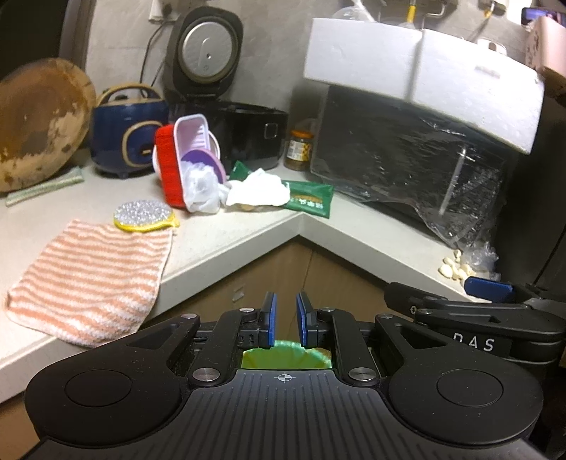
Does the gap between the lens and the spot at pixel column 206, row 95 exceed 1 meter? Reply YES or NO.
NO
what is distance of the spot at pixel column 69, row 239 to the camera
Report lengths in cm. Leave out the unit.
31.1
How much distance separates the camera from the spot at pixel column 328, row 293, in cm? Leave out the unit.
57.9
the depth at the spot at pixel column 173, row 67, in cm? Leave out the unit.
60.0
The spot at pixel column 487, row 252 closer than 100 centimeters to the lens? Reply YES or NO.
YES
